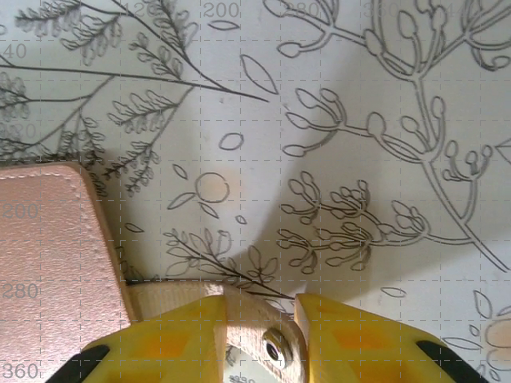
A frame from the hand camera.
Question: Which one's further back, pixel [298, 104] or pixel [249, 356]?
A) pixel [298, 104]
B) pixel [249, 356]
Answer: B)

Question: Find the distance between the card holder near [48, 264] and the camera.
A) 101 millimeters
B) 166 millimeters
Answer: A)

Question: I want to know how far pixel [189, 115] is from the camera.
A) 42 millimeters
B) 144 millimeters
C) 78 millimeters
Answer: C)

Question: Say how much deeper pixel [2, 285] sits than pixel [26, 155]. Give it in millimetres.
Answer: 20 millimeters

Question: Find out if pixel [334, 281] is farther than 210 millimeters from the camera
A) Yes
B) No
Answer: B)

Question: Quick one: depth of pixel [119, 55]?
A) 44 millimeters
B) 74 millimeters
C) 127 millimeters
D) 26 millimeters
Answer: B)

